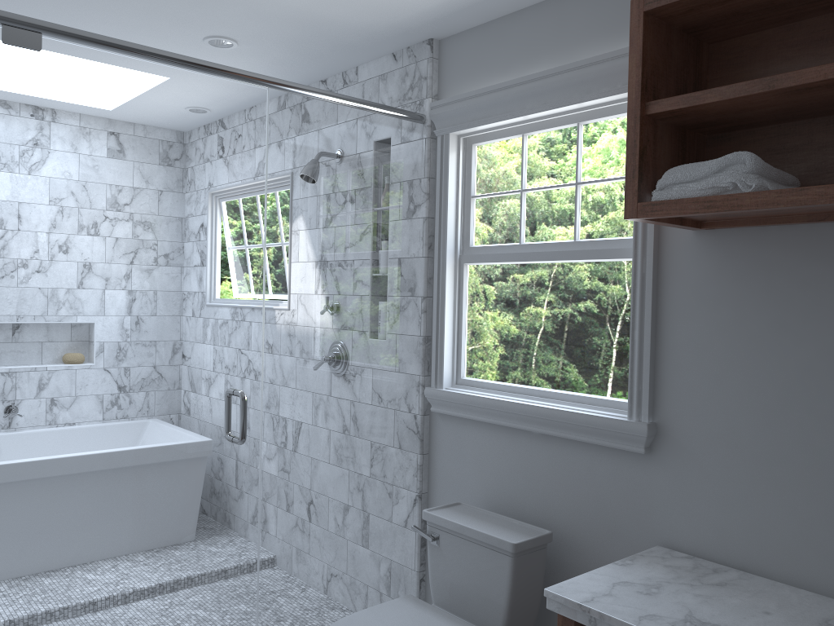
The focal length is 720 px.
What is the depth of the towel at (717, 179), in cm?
182.8
